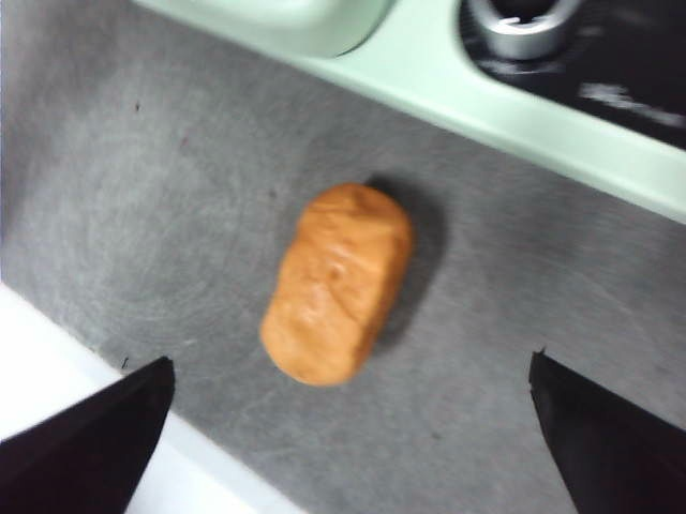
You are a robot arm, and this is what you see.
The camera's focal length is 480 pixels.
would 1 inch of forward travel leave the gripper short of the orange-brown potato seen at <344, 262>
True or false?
true
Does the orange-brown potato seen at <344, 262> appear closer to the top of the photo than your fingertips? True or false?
true
